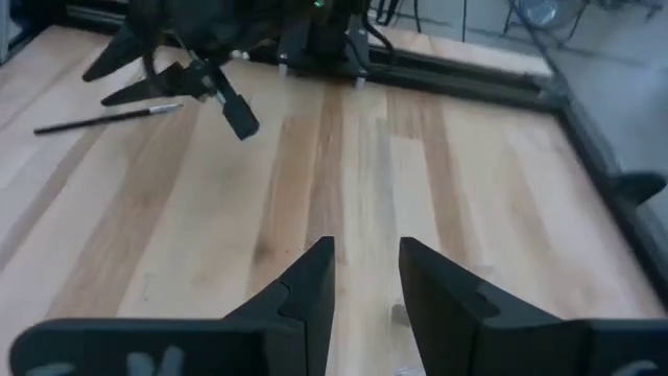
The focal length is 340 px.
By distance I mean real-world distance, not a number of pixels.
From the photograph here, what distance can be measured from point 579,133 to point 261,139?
0.433 metres

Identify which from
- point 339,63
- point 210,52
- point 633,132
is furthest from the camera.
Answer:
point 633,132

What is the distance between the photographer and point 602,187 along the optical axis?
1.355 ft

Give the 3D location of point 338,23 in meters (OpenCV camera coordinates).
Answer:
(0.005, -0.210, 0.427)

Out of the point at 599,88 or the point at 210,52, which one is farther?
the point at 599,88

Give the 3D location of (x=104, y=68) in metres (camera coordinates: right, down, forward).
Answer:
(-0.191, -0.100, 0.278)

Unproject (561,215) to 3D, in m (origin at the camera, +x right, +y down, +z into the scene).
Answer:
(0.259, 0.030, 0.384)

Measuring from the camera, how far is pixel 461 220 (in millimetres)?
353

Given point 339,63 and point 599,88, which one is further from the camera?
point 599,88

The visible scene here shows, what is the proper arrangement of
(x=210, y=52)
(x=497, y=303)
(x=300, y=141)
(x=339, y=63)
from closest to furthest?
(x=497, y=303), (x=210, y=52), (x=300, y=141), (x=339, y=63)

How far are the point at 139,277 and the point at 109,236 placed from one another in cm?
4.7

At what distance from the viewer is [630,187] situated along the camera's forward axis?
1.329ft

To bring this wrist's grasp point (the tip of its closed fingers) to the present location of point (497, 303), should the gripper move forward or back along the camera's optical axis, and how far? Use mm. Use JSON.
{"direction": "back", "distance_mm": 46}

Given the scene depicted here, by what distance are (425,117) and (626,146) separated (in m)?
2.250

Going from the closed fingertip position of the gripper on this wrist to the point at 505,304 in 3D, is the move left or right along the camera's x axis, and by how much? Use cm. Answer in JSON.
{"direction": "right", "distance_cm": 2.1}

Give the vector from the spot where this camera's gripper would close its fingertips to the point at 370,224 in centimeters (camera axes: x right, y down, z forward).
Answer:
(2.4, 1.6, 22.2)

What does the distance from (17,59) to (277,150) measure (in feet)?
1.037

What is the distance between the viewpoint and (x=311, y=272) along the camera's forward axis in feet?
0.258

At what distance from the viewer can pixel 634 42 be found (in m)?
2.999

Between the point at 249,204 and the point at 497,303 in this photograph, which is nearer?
the point at 497,303

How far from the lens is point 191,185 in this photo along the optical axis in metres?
0.321

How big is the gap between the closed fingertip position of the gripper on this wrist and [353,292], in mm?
189

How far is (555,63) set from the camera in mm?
2499

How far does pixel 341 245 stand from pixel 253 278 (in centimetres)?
8.3

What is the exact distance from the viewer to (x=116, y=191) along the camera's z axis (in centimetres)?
30.2

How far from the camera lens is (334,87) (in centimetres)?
45.4

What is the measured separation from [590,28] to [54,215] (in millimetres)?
4006
